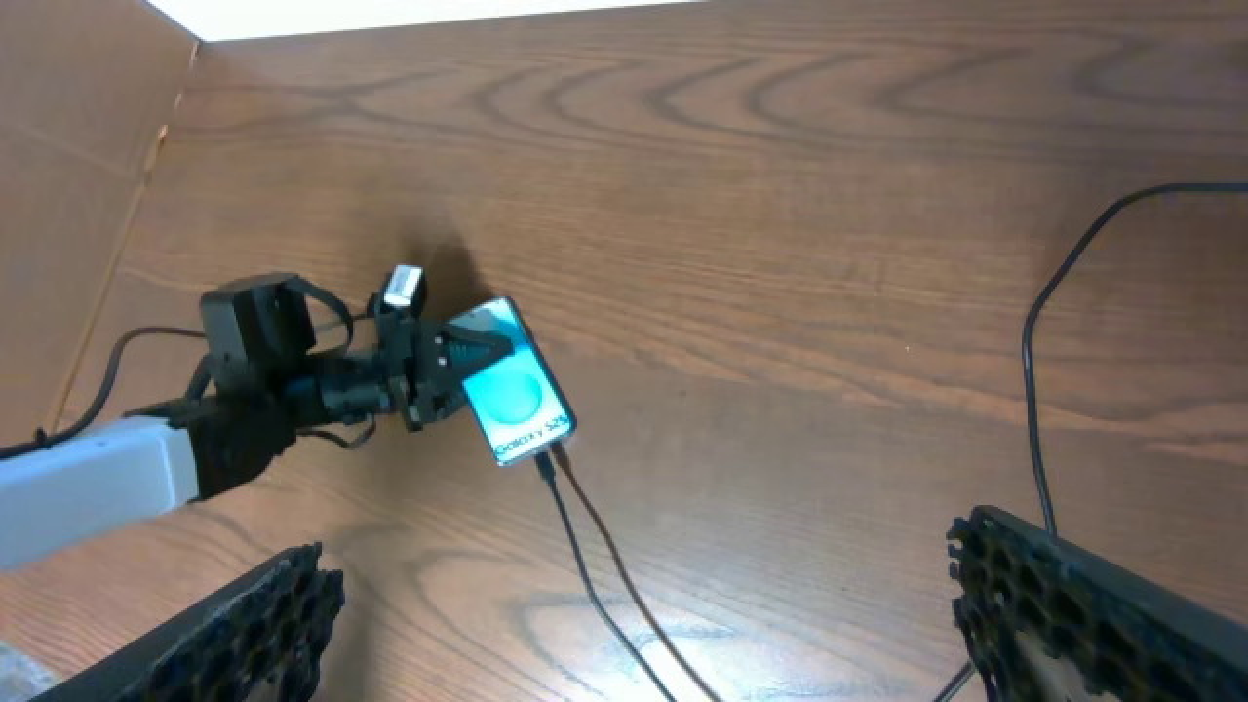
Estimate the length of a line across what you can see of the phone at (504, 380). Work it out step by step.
Real size ≈ 6.8 cm
Opposite edges: (469, 398), (542, 361)
Size in pixels = √((542 - 469)² + (398 - 361)²) = 82 px
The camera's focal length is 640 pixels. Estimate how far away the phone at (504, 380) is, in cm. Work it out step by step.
Distance from the camera = focal length × real size / size in pixels = 640 × 6.8 / 82 = 53.1 cm
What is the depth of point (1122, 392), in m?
0.40
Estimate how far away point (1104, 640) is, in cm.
6.5
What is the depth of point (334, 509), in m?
0.61
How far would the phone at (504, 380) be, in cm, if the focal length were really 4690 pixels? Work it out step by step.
Distance from the camera = focal length × real size / size in pixels = 4690 × 6.8 / 82 = 388.9 cm
